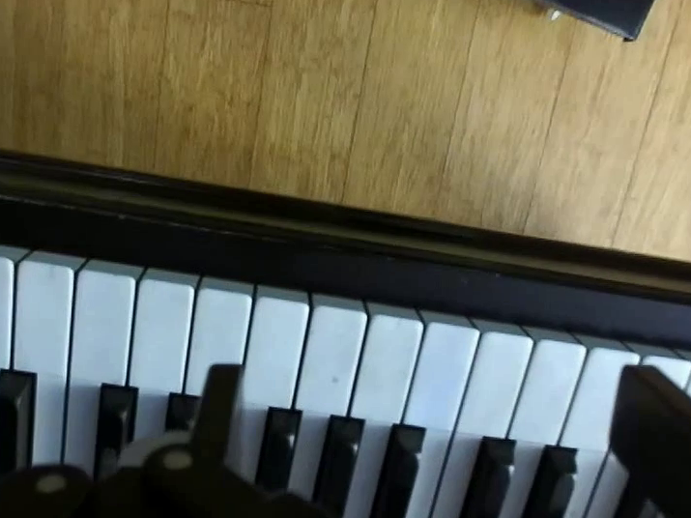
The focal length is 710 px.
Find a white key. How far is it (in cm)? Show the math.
Pixel: (104, 302)
Edge pixels: (70, 363), (127, 371)
Apparent span = √((127 − 70)² + (371 − 363)²) = 58 px
Actual span ≈ 2.4 cm
Depth = focal length × actual span / apparent span = 710 × 2.4 / 58 = 29.4 cm
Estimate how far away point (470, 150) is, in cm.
100.5
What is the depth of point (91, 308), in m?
0.285
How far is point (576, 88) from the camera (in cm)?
98.2
